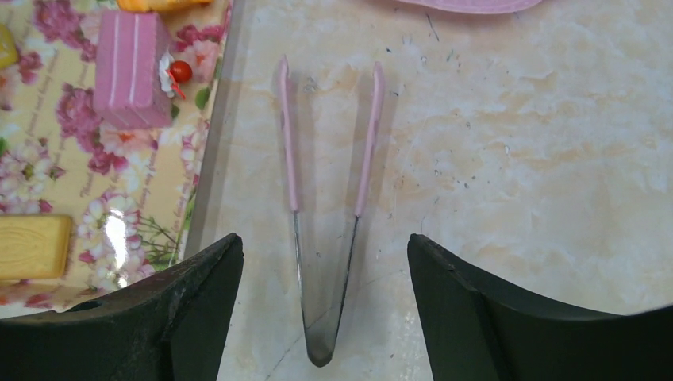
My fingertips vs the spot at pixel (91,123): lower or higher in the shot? lower
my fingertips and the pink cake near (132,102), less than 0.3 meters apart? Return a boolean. true
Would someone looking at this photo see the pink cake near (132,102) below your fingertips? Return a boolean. false
